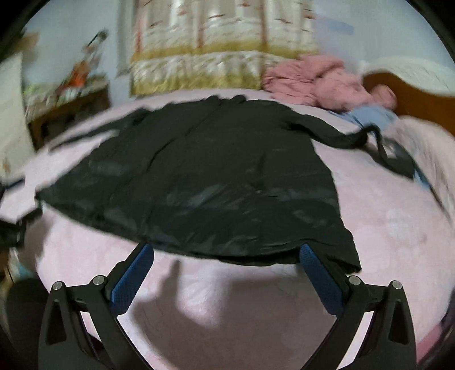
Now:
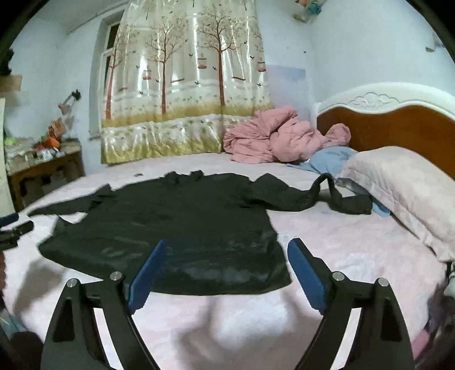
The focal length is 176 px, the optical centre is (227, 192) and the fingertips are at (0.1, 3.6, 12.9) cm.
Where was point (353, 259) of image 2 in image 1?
[400, 215]
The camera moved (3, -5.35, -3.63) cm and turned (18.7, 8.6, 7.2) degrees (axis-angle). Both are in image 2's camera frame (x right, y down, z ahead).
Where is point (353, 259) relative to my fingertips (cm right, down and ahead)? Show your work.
In image 1: (400, 215)
Lens distortion: too large to triangulate
Depth by eye ≈ 22.5 cm
Right of the camera ≈ 21.5 cm
Down from the camera ≈ 11.4 cm
From the fingertips = (right, down, depth) - fingertips = (21.5, 11.4, 22.5) - (0.1, 3.6, 12.9) = (21.4, 7.8, 9.6) cm
Is that point where the fingertips would close? no
